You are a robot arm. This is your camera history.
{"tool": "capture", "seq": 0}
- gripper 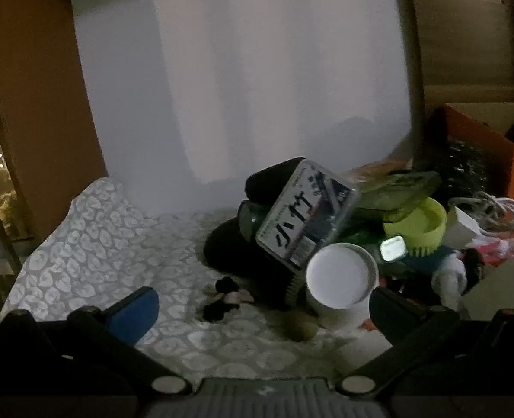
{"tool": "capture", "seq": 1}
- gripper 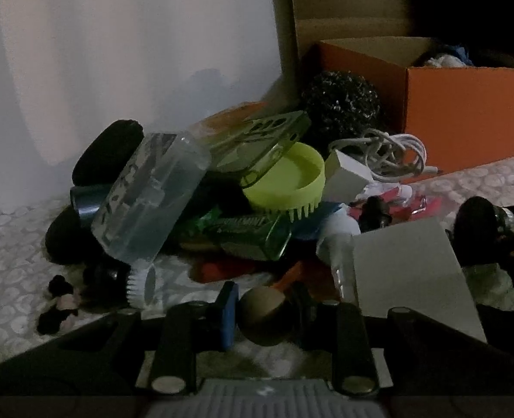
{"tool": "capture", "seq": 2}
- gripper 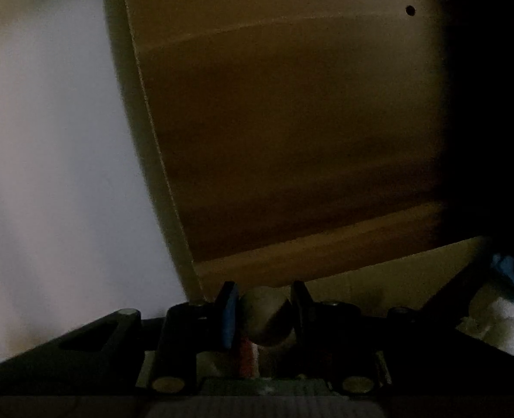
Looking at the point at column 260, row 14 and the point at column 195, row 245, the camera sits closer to the point at column 260, row 14.
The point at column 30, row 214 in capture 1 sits 0.321 metres from the camera.
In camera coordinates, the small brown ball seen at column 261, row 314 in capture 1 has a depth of 0.123 metres.
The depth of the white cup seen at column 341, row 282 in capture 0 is 0.226 metres.
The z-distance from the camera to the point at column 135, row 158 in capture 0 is 0.443 metres.
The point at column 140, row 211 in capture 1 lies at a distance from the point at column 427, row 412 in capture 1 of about 0.157 metres.
